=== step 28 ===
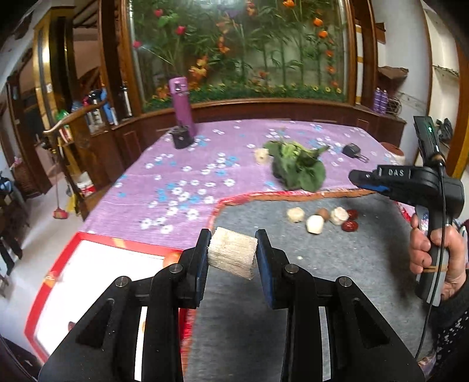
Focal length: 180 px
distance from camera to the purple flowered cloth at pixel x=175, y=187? about 0.392 metres
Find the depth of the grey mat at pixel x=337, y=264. about 0.208 metres
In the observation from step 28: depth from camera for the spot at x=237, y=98 about 1.269 metres
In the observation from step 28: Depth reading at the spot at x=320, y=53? about 1.023 metres
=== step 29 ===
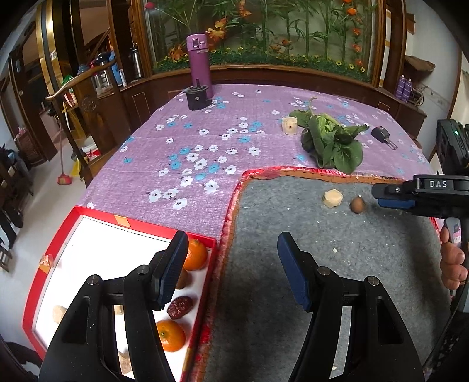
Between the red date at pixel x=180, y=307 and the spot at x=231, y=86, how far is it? about 0.689 metres
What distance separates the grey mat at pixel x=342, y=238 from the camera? about 0.197 metres
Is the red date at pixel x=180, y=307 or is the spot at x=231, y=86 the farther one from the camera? the spot at x=231, y=86
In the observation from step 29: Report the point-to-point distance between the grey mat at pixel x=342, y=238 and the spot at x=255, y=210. about 0.122 metres
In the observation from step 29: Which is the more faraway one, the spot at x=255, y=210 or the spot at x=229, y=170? the spot at x=229, y=170
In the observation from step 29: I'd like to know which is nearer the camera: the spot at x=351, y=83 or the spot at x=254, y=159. the spot at x=254, y=159
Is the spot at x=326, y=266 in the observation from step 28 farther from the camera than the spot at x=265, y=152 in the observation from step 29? no
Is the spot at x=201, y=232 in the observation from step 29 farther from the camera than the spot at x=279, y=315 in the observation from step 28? yes
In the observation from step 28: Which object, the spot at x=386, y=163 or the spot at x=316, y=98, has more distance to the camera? the spot at x=316, y=98
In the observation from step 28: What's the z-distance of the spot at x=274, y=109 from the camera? about 1.268 metres
